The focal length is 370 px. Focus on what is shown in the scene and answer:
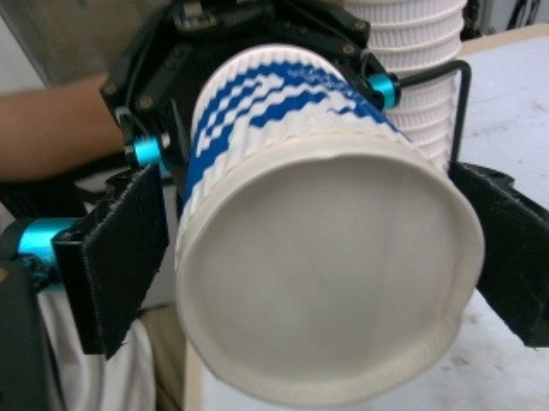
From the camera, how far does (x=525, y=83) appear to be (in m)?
0.446

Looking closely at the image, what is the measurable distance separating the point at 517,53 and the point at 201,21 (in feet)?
1.670

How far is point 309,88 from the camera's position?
93mm

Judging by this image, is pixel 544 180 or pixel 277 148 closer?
pixel 277 148

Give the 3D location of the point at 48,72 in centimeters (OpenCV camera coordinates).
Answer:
(-154.0, -90.9, 252.6)

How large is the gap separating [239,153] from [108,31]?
2.813 meters

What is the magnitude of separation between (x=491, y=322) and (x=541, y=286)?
0.661ft

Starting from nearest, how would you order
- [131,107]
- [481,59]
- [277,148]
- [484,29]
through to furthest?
[277,148]
[131,107]
[481,59]
[484,29]

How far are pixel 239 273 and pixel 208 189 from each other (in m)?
0.021

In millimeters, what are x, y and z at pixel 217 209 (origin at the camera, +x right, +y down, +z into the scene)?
(-10, 1, 62)

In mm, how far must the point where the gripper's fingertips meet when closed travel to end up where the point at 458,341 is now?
178

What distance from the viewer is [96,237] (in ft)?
0.236

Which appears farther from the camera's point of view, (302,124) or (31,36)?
(31,36)

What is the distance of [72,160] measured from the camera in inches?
15.09

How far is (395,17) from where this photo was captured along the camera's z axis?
0.718 feet

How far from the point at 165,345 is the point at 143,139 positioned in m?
0.292

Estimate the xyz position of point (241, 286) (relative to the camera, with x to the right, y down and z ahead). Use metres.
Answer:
(-0.007, 0.018, 0.080)

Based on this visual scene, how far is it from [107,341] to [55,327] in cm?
31.7

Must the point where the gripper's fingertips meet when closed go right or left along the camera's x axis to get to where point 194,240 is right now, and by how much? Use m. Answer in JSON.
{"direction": "left", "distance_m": 0.023}

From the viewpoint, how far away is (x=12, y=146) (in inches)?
14.12

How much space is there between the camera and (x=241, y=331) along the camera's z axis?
86 mm

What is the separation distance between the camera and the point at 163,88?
0.150 meters

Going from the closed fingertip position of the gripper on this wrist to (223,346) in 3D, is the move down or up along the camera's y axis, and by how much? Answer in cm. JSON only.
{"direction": "down", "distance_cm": 2.7}

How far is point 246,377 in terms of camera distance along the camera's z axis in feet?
0.297

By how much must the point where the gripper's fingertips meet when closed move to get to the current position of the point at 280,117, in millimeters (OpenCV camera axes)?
(-8, -26, -31)

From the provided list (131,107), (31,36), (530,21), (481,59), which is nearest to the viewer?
(131,107)
